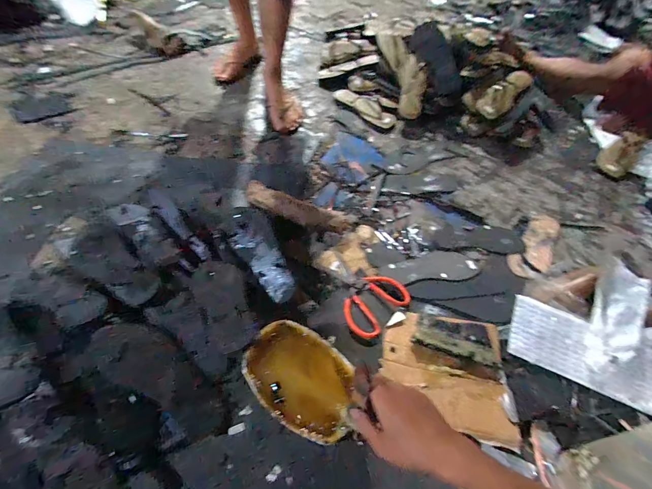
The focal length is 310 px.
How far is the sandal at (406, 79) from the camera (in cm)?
102.0
